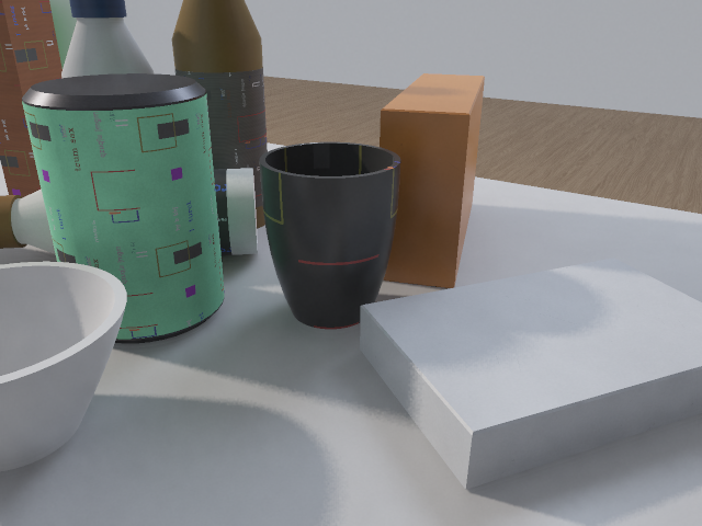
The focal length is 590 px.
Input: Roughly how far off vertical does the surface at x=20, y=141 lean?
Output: Approx. 0°.
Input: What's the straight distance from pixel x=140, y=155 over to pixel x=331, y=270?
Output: Approx. 9.1 cm.
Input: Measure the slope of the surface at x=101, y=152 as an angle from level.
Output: Approx. 90°.
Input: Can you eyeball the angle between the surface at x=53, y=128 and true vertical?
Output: Approx. 0°.
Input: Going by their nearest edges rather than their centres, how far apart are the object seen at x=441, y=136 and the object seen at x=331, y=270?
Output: Approx. 0.9 cm.
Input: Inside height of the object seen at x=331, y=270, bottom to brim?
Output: Approx. 7.5 cm.
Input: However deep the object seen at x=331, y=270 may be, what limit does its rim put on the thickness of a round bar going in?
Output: Approx. 5.8 cm.
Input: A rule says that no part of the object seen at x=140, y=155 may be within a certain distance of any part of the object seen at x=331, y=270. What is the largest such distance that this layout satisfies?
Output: Approx. 2.3 cm.
